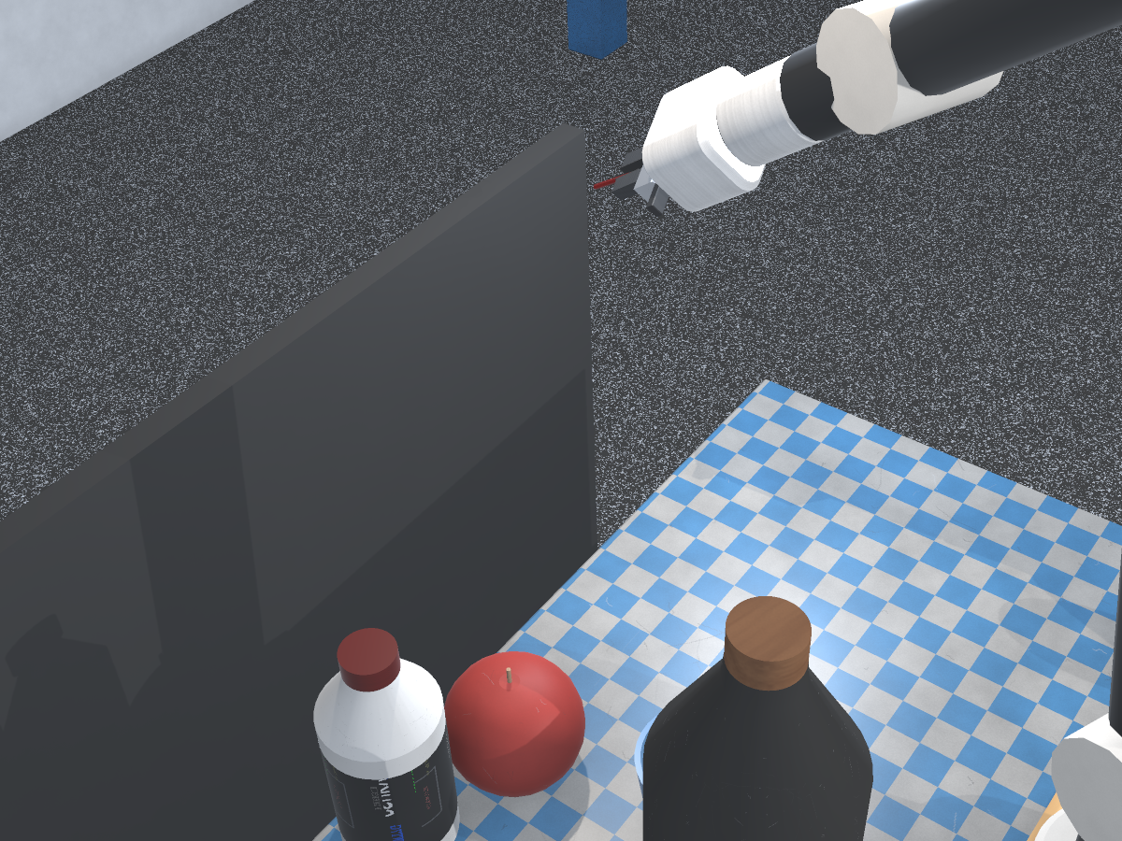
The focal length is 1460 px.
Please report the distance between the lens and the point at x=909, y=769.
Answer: around 834 mm
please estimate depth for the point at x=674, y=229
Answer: around 2856 mm
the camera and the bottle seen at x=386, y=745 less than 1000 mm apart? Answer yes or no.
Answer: yes
